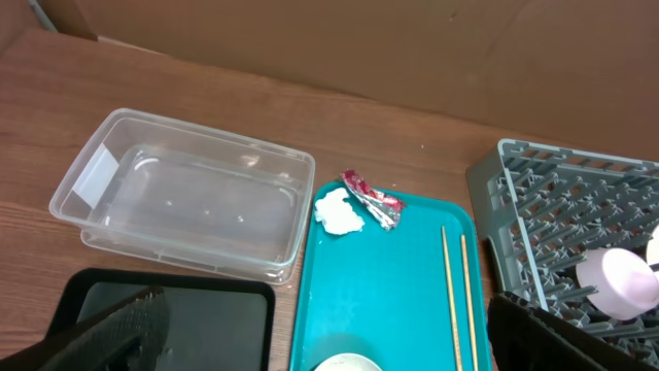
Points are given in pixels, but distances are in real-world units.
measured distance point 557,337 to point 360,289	0.49 m
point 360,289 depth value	0.54 m
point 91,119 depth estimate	0.59 m
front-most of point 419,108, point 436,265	point 436,265
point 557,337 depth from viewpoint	0.07 m
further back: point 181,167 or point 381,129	point 381,129
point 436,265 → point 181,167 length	0.47 m
